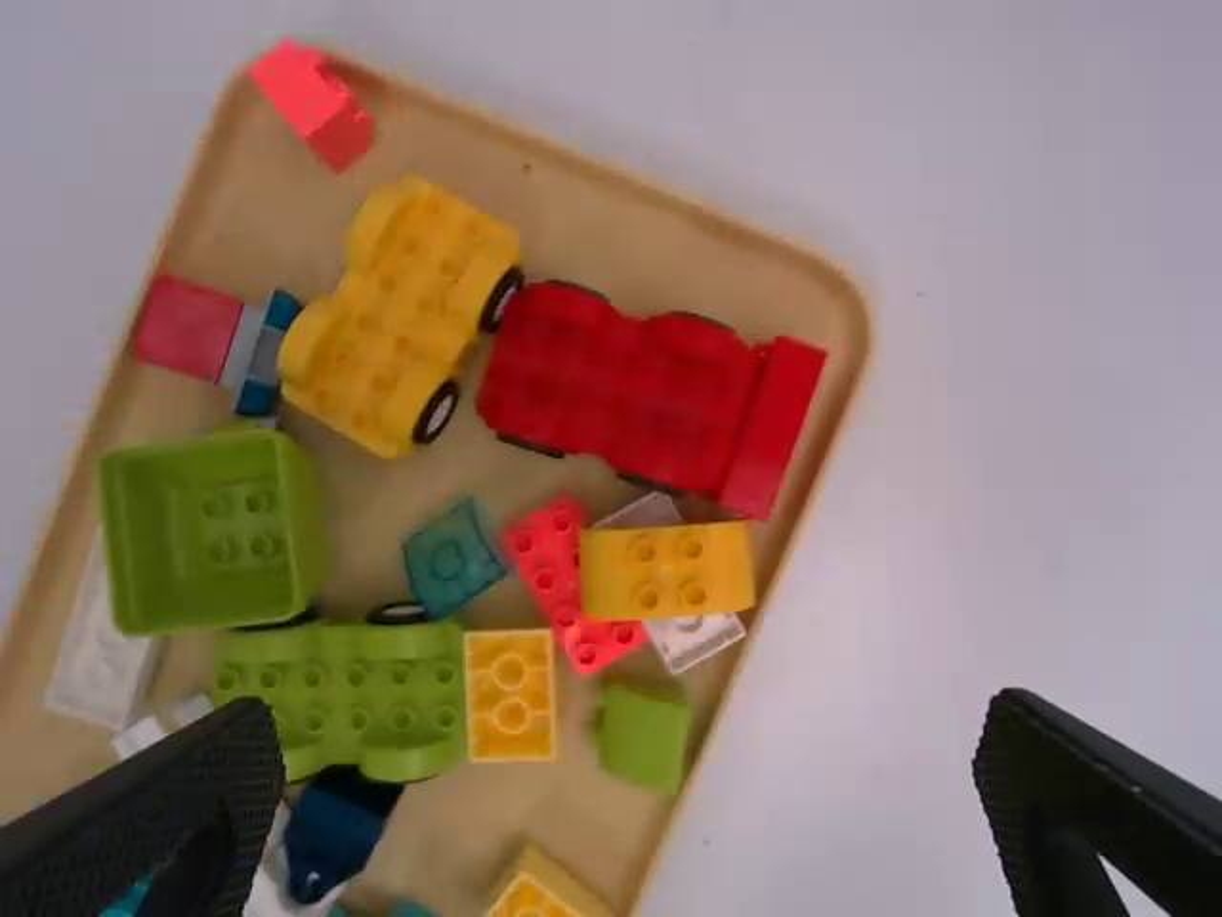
- Would a 55 mm gap between the fingers be too small for the red block at 294,77? Answer yes or no.
= No.
- Which way across the photo must the white block at 104,667 be dragged so that it reaches the red block at 294,77? Answer right or left.
= right
- To reach the red block at 294,77, which vertical direction in the picture must the white block at 104,667 travel?
= up
